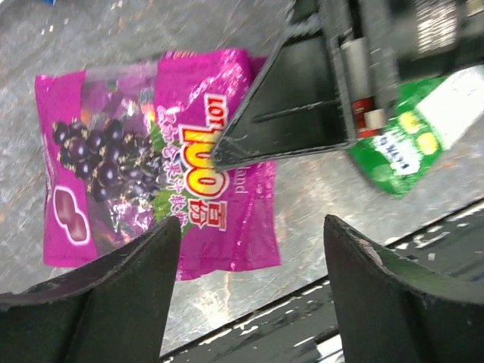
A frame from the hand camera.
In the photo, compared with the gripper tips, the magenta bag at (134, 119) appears higher.
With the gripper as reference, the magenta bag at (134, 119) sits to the left.
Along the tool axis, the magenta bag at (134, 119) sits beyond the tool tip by 7 cm.
